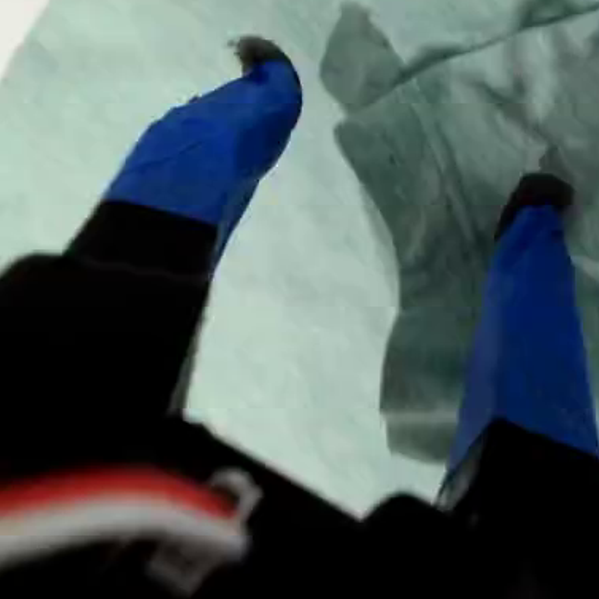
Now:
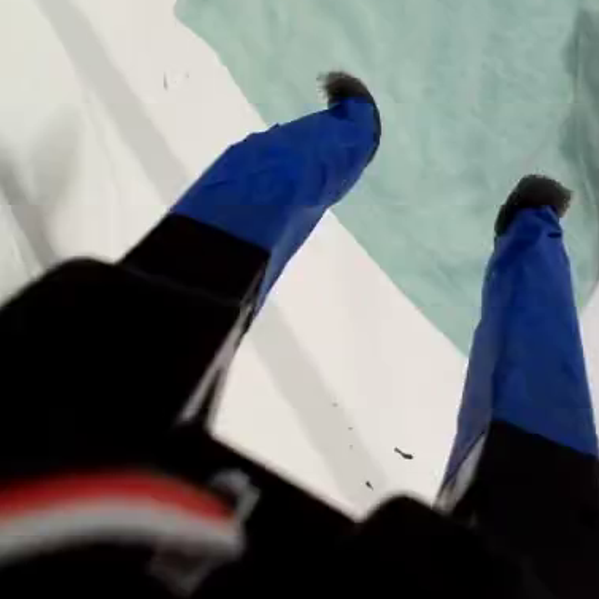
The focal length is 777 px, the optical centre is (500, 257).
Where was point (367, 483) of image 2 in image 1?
out of view
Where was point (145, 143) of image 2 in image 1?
out of view
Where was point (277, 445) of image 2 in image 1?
out of view
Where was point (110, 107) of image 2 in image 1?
out of view
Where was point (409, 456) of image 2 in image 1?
out of view
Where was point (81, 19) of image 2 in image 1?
out of view
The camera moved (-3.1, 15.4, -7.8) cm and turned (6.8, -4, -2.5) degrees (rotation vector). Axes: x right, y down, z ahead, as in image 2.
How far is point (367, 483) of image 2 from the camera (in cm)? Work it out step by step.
In image 1: out of view, so can't triangulate
Estimated depth ≈ 38.5 cm
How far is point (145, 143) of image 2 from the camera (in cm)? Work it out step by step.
In image 1: out of view, so can't triangulate
Estimated depth ≈ 45.5 cm
